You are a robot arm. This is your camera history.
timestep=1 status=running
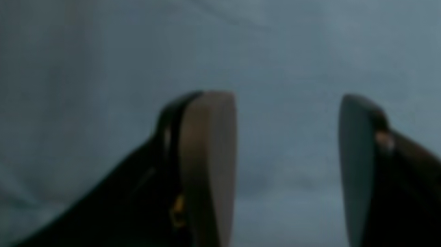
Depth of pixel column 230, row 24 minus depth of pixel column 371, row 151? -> Compared with pixel column 371, row 151, pixel column 230, row 24 is farther from the lens by 12.0cm.
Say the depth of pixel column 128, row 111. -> The estimated depth of pixel column 128, row 111 from the camera is 19.7cm.
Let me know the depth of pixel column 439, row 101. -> From the viewpoint of this photo, pixel column 439, row 101 is 17.9cm away.
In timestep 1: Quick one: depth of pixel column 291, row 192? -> Pixel column 291, row 192 sits 17.9cm from the camera.
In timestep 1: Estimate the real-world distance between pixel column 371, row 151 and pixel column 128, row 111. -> The distance separating pixel column 371, row 151 and pixel column 128, row 111 is roughly 14.1cm.
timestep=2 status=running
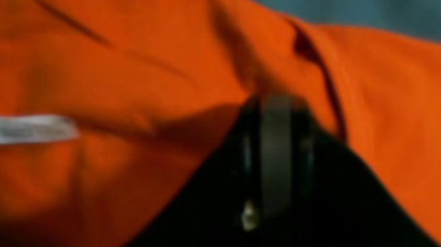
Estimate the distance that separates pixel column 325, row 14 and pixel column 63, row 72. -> The vector from pixel column 325, row 14 to pixel column 63, row 72 has a length of 11.5cm.
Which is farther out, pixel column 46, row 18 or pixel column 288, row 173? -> Of pixel column 46, row 18 and pixel column 288, row 173, the one with the larger depth is pixel column 46, row 18.
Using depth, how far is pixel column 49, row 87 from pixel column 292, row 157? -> The actual distance between pixel column 49, row 87 and pixel column 292, row 157 is close to 9.3cm.
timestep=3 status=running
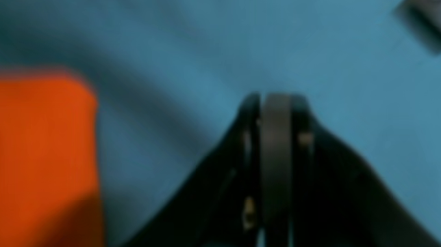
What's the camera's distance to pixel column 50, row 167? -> Pixel column 50, row 167 sits 19.8cm from the camera.
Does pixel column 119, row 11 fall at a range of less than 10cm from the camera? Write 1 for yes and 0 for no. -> 0
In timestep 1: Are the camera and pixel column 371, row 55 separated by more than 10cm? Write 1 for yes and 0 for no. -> 1
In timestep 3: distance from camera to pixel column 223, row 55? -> The distance between the camera and pixel column 223, row 55 comes out to 21.0cm.
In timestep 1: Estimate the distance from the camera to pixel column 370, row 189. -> Pixel column 370, row 189 lies at roughly 7.9cm from the camera.
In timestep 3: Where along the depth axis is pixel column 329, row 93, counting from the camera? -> The z-distance from the camera to pixel column 329, row 93 is 20.3cm.
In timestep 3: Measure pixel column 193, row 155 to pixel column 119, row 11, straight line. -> The straight-line distance between pixel column 193, row 155 and pixel column 119, row 11 is 8.8cm.
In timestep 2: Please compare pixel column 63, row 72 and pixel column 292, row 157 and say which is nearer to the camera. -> In the depth comparison of pixel column 63, row 72 and pixel column 292, row 157, the closer one is pixel column 292, row 157.
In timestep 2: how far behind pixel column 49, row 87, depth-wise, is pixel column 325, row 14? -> Depth-wise, pixel column 325, row 14 exceeds pixel column 49, row 87 by 3.5cm.
